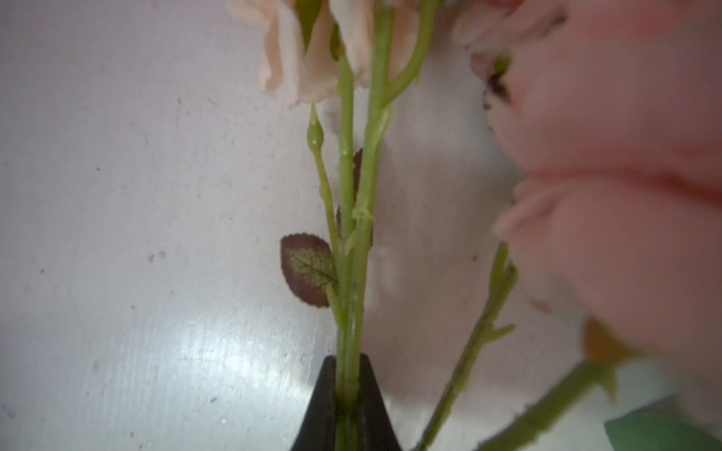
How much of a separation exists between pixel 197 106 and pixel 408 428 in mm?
147

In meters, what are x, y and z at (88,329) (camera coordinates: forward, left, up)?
(0.111, 0.114, -0.043)

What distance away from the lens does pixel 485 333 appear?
3.79 inches

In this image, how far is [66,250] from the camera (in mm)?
110

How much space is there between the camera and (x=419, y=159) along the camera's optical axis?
94 millimetres

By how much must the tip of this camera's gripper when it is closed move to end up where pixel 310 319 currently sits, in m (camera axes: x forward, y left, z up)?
(0.008, 0.013, 0.015)

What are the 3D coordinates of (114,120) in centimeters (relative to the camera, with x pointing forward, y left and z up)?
(10.4, 9.5, 4.0)

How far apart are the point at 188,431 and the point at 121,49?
6.02 inches

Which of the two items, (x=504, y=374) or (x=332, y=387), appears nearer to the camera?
(x=332, y=387)

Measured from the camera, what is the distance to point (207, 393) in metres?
0.108

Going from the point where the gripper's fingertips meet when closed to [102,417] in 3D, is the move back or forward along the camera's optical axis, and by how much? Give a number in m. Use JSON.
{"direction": "forward", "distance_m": 0.019}

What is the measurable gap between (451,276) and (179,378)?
121 mm

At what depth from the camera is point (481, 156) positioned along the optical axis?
0.092 meters

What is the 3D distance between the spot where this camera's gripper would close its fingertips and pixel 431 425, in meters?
0.043

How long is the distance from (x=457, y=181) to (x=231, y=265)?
9.4 cm

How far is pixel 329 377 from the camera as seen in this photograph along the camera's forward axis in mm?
77

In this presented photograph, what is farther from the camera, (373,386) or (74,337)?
(74,337)

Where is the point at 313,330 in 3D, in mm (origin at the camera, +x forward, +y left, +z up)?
(102, 13, -40)

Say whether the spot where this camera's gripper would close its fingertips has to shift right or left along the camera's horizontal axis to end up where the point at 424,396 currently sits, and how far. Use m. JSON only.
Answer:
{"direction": "right", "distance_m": 0.032}

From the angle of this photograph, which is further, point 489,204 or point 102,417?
point 102,417

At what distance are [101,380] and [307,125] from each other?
139mm

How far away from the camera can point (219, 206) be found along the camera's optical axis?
10.2cm

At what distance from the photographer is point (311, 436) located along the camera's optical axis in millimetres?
59

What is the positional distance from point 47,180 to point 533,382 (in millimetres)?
214

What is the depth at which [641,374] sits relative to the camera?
0.092 m
